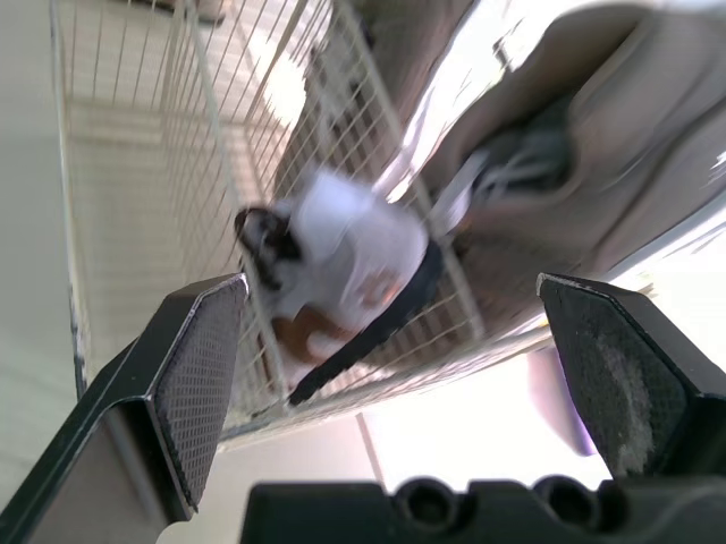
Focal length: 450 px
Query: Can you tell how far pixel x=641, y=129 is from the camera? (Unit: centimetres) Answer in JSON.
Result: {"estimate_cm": 12.5}
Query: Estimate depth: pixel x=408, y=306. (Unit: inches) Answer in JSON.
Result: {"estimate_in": 7.2}
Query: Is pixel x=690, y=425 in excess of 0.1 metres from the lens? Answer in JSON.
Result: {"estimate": false}
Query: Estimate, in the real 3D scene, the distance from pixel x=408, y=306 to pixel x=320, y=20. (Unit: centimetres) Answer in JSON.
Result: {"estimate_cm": 23.8}
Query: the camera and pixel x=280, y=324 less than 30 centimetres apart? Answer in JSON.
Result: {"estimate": true}
